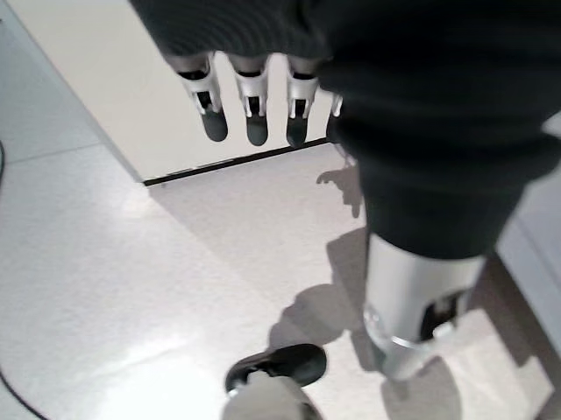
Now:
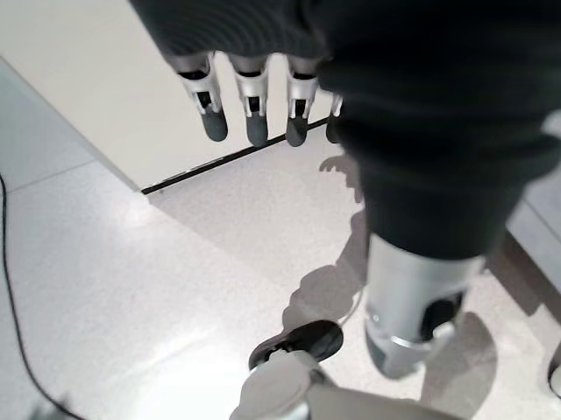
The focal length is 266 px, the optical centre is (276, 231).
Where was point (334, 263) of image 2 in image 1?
[329, 284]
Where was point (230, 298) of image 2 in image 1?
[217, 307]
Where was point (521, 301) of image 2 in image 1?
[513, 348]
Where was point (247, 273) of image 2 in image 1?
[238, 283]
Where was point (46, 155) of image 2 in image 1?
[52, 132]
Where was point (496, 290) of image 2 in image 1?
[490, 337]
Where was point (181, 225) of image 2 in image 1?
[178, 223]
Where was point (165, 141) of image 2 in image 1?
[174, 136]
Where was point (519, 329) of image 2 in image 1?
[507, 379]
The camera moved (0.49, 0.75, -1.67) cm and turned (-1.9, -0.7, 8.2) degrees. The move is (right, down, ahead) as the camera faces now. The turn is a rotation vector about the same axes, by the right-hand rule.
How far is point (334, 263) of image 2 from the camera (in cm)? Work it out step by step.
Same point in image 1: (329, 284)
Lens distortion: small
Corrected for the turn = (329, 284) rotated by (1.9, 0.7, -8.2) degrees = (338, 267)
Disparity in x = 338 - 334 = 4 px, too small to triangulate
Estimated depth: about 55.5 cm
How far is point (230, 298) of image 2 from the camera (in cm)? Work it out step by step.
Same point in image 1: (217, 307)
Lens distortion: small
Corrected for the turn = (217, 307) rotated by (1.9, 0.7, -8.2) degrees = (232, 305)
Disparity in y = 305 - 298 = 7 px, too small to triangulate
Estimated depth: about 53.2 cm
